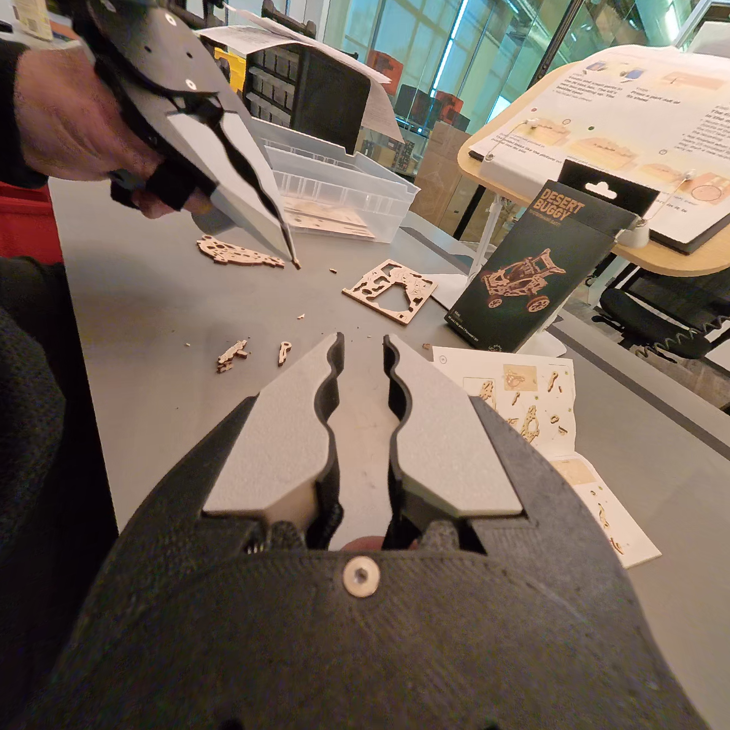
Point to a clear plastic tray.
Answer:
(340,185)

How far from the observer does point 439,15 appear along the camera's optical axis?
14.553 feet

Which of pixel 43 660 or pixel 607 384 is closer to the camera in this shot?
pixel 43 660

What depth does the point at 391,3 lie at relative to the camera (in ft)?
13.473

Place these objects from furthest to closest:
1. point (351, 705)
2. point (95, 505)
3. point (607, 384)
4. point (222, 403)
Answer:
point (607, 384) > point (222, 403) > point (95, 505) > point (351, 705)

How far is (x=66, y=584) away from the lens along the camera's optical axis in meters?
0.121

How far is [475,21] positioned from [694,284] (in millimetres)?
5579

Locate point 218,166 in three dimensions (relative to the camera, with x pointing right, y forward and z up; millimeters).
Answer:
(-92, 192, 124)

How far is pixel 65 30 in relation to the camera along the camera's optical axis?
1086mm

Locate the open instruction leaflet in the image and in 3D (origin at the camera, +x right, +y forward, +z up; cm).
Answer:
[525,399], at (13.6, 26.0, -2.9)

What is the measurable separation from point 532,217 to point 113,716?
40.9 cm

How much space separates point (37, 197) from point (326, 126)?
24.37 inches

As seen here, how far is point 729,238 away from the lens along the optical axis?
27.7 centimetres

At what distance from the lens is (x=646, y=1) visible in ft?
10.267

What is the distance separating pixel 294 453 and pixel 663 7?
18.245 feet

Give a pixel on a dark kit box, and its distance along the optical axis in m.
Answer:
(545,268), 0.317 m

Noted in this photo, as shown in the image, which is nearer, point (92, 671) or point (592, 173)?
point (92, 671)

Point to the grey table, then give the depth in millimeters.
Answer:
[158, 316], 243 millimeters

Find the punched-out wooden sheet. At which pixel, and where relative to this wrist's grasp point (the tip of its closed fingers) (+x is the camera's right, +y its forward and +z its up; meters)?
[391, 292], offset (0.036, 0.269, 0.085)

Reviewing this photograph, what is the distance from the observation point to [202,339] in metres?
0.240

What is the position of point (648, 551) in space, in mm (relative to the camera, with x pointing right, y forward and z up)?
(208, 226, -138)

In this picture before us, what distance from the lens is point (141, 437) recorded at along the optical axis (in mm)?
170
